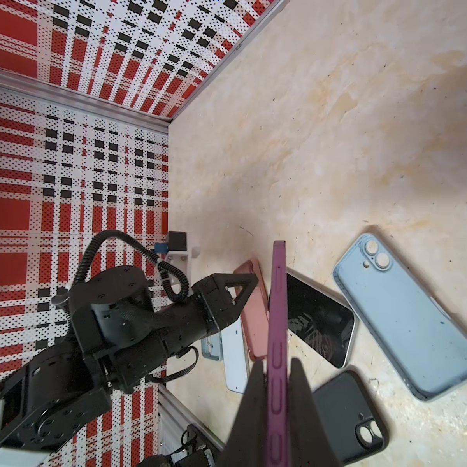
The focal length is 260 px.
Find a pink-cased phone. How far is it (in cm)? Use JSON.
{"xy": [255, 316], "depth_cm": 44.1}
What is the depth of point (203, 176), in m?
0.602
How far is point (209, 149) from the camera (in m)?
0.587
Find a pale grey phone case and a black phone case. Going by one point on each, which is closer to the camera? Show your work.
Pale grey phone case: pixel (434, 355), depth ≈ 24.1 cm
Black phone case: pixel (348, 411), depth ≈ 30.2 cm
Compare the depths: 24.1 < 30.2
Closer: pale grey phone case
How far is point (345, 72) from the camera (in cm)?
32.7
